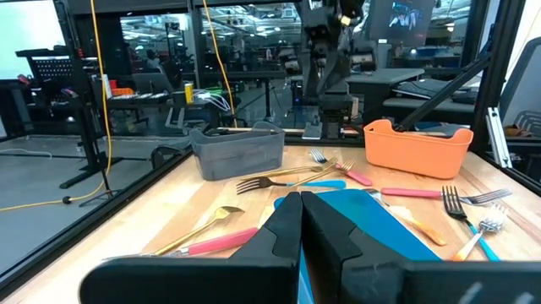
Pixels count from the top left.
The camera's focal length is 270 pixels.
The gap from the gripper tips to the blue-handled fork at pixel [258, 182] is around 42.1 cm.
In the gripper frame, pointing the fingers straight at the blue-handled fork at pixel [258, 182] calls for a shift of 4.0 cm to the left and 17.5 cm down.
